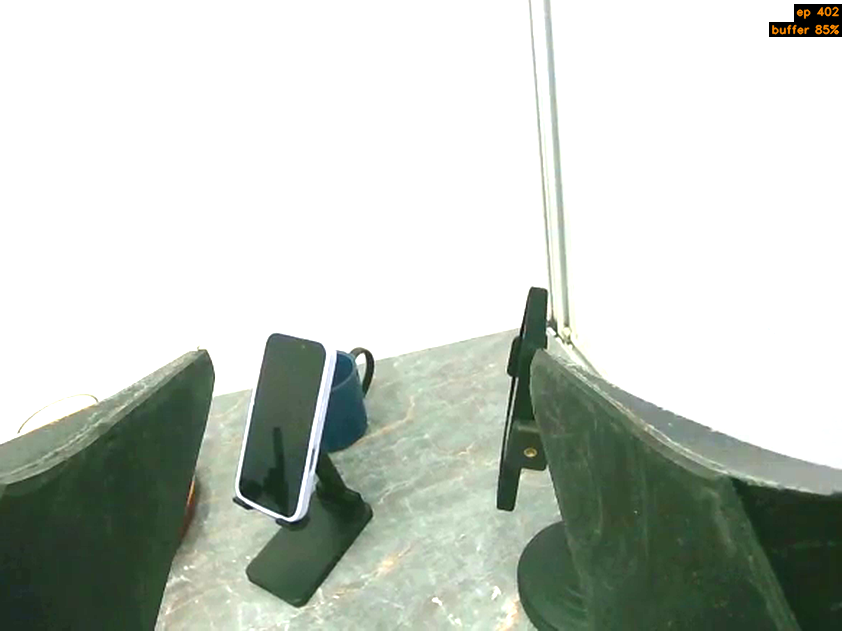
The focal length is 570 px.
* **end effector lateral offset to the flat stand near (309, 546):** 5.9 centimeters left.
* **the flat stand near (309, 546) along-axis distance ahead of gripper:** 7.2 centimeters.
